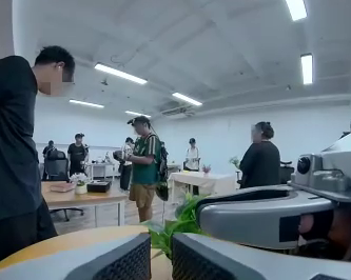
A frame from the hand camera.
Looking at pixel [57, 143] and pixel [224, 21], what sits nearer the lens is pixel [224, 21].
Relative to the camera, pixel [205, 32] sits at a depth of 3.01 meters.
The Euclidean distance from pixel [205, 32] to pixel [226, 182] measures 3.09 meters.
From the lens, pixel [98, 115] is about 5.83 meters away.
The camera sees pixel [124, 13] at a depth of 2.39 meters.
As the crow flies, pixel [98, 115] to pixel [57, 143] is 1.90 meters.
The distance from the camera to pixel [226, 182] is 3.00 meters.
